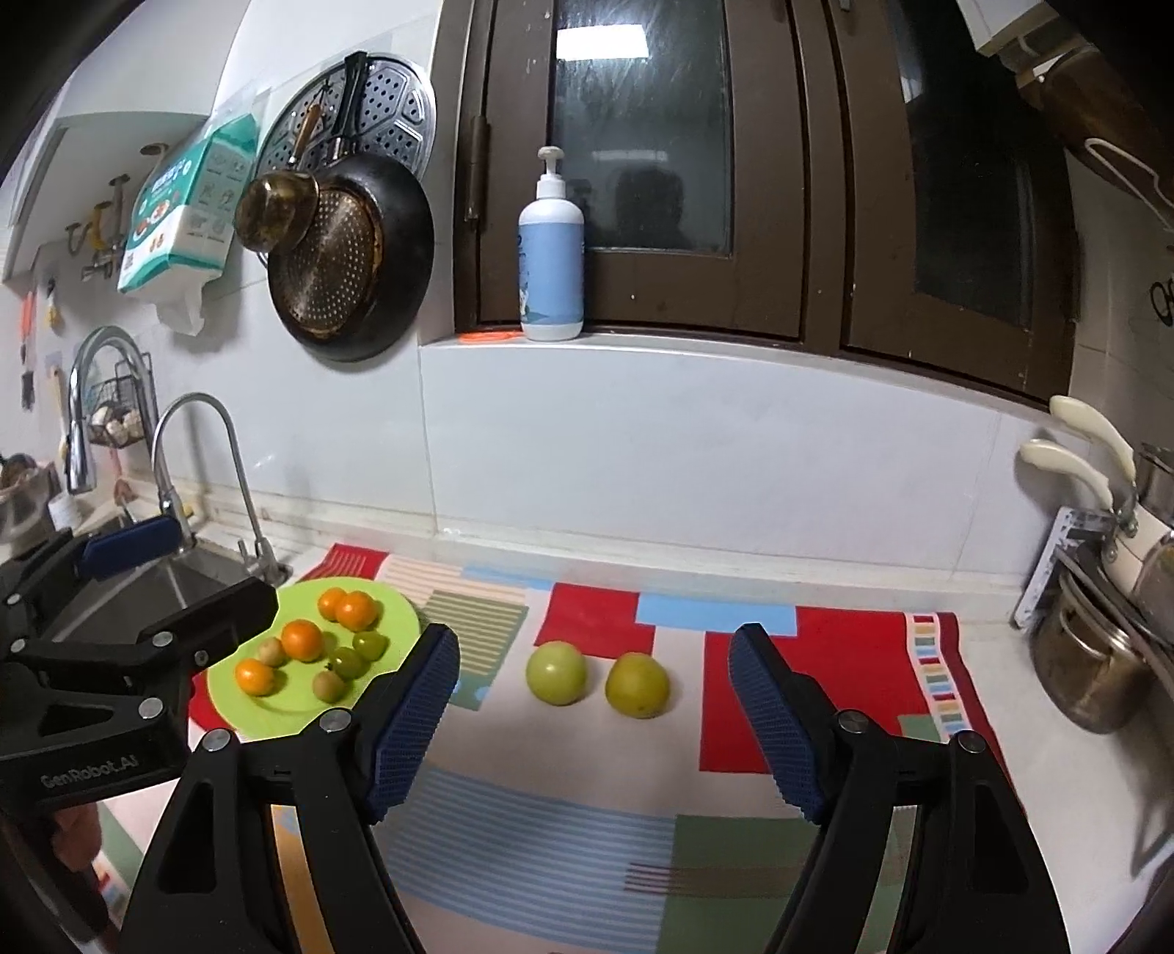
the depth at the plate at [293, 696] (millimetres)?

It's roughly 295 mm from the lens.

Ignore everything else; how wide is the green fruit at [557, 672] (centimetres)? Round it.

Looks like 5 cm.

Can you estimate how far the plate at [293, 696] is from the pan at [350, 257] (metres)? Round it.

About 0.39 m.

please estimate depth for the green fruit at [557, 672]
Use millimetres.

About 317 mm.

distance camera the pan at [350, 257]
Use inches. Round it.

Estimated at 13 in.

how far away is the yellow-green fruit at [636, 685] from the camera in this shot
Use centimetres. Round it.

It's 30 cm away.

